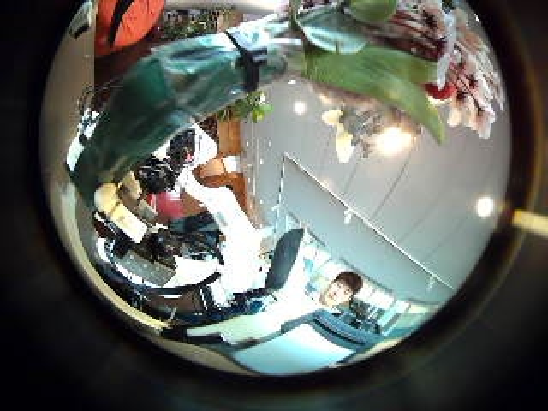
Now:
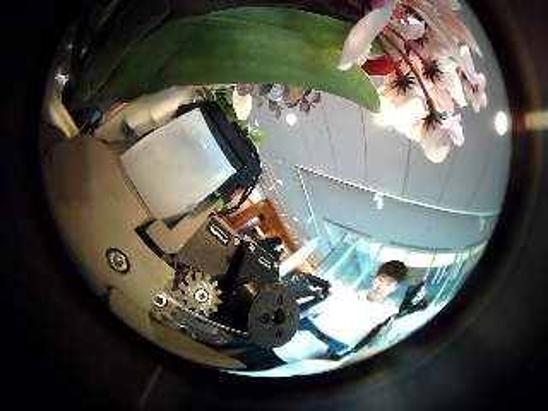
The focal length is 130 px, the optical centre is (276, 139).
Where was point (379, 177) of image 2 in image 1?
[357, 195]
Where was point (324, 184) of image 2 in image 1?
[302, 180]
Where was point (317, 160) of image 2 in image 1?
[307, 157]
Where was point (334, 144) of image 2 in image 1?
[330, 148]
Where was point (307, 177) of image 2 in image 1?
[289, 167]
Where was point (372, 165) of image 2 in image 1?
[356, 182]
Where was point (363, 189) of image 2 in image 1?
[338, 200]
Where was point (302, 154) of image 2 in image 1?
[295, 146]
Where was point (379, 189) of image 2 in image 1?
[352, 206]
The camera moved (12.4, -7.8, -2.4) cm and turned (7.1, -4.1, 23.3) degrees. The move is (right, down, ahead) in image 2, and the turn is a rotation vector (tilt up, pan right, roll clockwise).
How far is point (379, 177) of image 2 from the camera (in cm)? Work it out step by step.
In image 1: (357, 195)
Lens distortion: too large to triangulate
Depth ≈ 140.9 cm
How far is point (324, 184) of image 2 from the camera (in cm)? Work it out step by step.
In image 1: (302, 180)
Lens distortion: small
With the camera's turn undone = (302, 180) rotated by (-7.1, 4.1, -23.3) degrees = (331, 182)
Parallax in x = 331 - 324 = 7 px, too small to triangulate
Depth ≈ 246.4 cm
